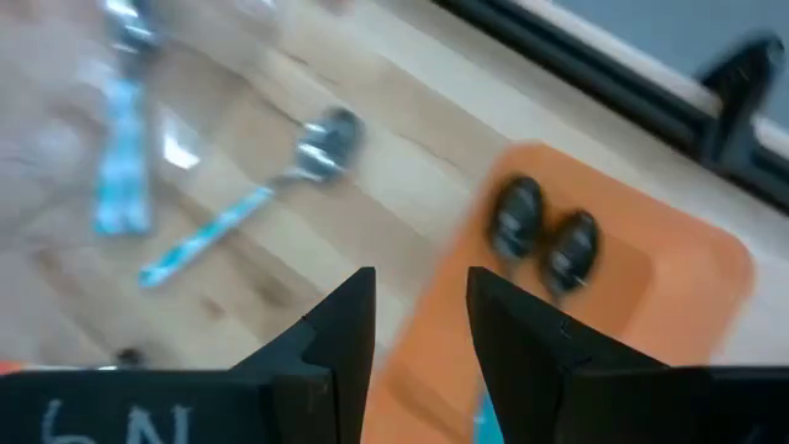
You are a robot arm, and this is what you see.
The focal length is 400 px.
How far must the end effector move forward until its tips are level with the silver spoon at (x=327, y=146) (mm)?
175
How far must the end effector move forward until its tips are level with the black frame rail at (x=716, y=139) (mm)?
133
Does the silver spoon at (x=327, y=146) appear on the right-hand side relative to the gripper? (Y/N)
N
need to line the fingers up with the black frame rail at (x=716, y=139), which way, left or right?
right
